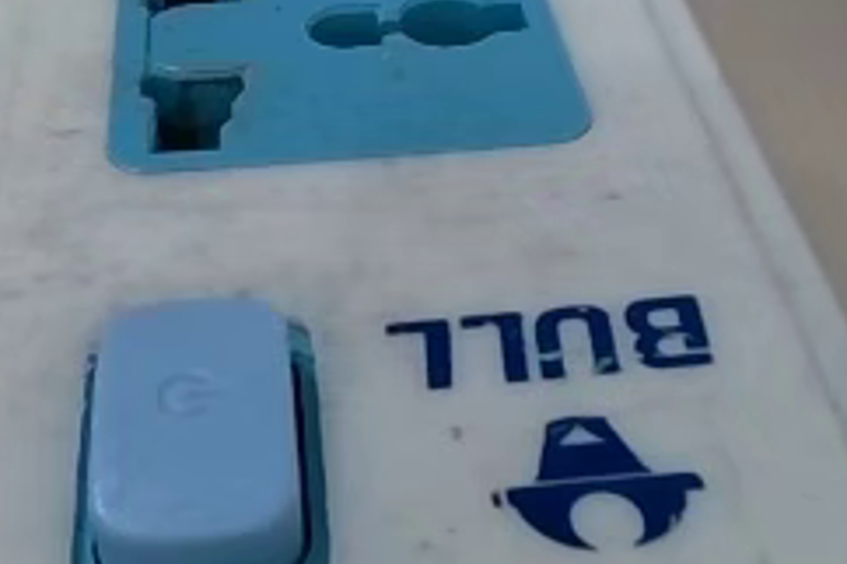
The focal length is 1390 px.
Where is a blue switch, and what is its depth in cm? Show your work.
Position in the image: (194, 502)
Edge pixels: (85, 446), (299, 446)
Size in the image = 299 - 85 = 214 px
Actual size: about 1.0 cm
Distance from the camera = focal length * actual size / size in the image = 1390 * 1.0 / 214 = 6.5 cm
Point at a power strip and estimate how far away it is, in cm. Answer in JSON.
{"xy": [414, 534], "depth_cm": 6.6}
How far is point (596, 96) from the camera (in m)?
0.092
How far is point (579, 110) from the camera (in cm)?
9.0
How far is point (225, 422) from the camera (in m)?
0.068
